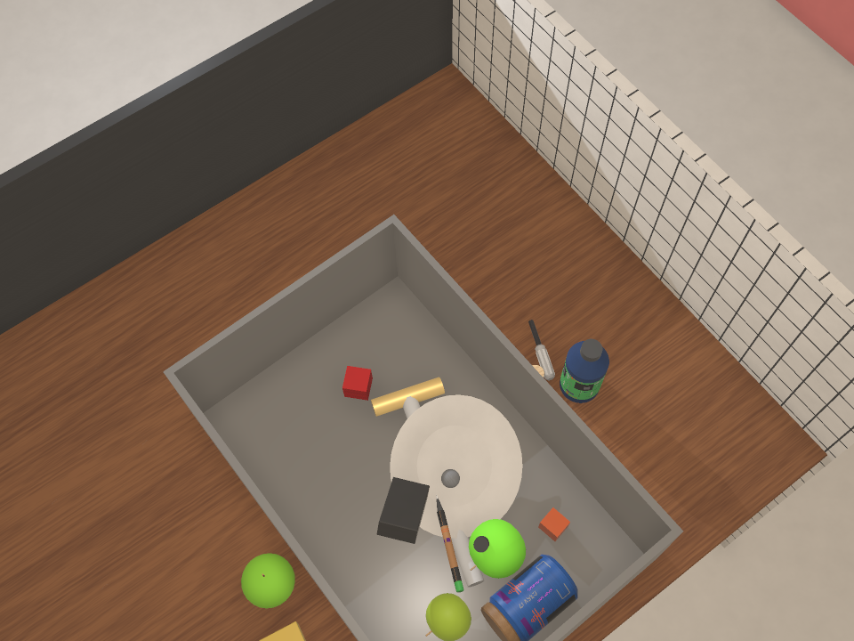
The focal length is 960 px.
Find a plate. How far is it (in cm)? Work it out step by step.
Position in the image: (464, 450)
Edges: (421, 406), (492, 518)
Span in pixels = √((492 − 421)² + (518 − 406)²) = 133 px
Real span ≈ 19.3 cm
Distance from the camera = focal length × real span ÷ span in pixels = 960 × 19.3 ÷ 133 = 139.3 cm
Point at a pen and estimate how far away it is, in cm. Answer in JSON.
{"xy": [449, 547], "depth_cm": 132.1}
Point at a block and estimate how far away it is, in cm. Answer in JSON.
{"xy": [357, 383], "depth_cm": 144.5}
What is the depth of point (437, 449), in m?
1.37
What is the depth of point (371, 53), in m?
1.58
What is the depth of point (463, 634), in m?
1.29
